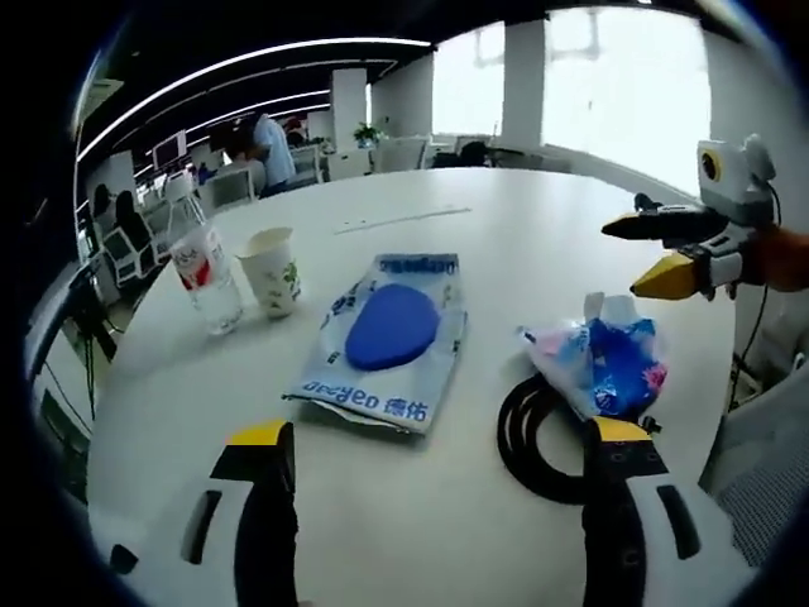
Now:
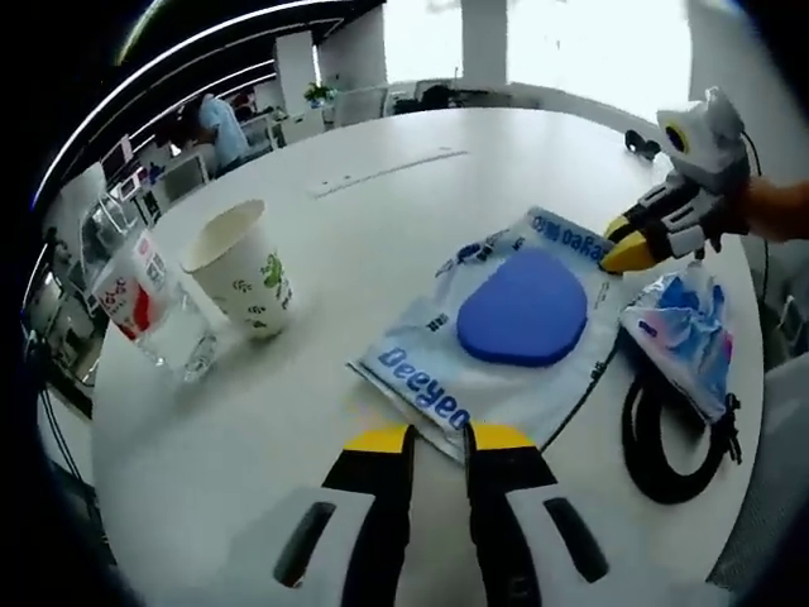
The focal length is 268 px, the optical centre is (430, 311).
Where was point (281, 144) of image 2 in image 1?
[325, 178]
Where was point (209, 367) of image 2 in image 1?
[231, 328]
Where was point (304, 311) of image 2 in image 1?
[305, 306]
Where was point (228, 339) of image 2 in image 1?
[250, 312]
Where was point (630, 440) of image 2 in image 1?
[506, 427]
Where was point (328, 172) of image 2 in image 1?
[351, 214]
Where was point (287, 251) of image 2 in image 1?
[305, 267]
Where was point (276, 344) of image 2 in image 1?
[281, 323]
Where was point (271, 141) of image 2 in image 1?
[316, 172]
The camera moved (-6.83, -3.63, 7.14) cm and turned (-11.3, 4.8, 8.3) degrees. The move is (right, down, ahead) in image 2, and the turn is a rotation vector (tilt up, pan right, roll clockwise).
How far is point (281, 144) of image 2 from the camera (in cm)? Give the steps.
Same point in image 1: (325, 178)
Lens distortion: too large to triangulate
Depth by eye ≈ 207.7 cm
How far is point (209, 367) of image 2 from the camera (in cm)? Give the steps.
Same point in image 1: (231, 328)
Lens distortion: too large to triangulate
Depth by eye ≈ 15.0 cm
